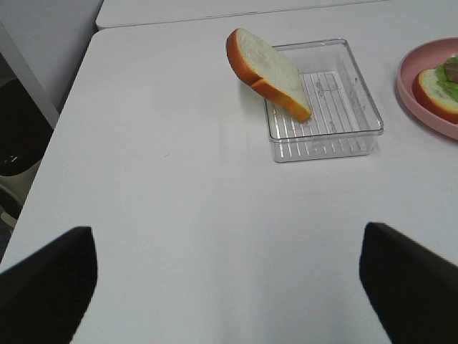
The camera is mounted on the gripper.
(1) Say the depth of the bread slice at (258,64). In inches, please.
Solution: 17.4 inches
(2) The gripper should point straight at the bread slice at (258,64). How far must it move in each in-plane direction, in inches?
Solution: Right by 1.7 inches, then up by 0.9 inches
